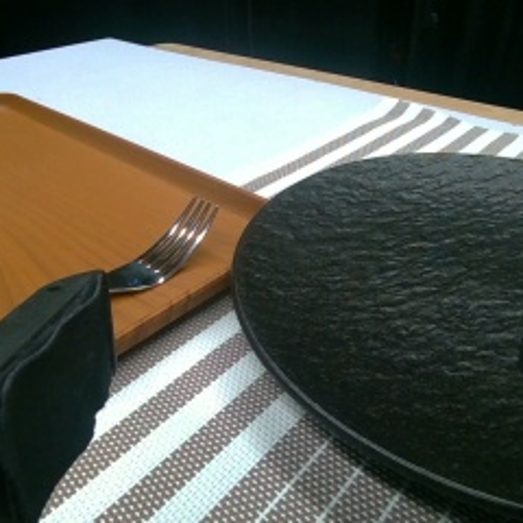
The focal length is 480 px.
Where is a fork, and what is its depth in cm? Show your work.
Location: (153, 266)
Edges: (118, 293), (216, 207)
Size in pixels = sqrt((216 - 118)^2 + (293 - 207)^2) = 130 px
True size: about 6.2 cm
Distance from the camera = focal length * true size / size in pixels = 480 * 6.2 / 130 = 22.9 cm
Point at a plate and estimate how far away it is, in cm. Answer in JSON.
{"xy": [393, 253], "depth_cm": 21.4}
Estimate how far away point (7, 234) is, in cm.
25.6
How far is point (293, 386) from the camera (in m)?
0.139
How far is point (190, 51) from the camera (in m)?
0.718
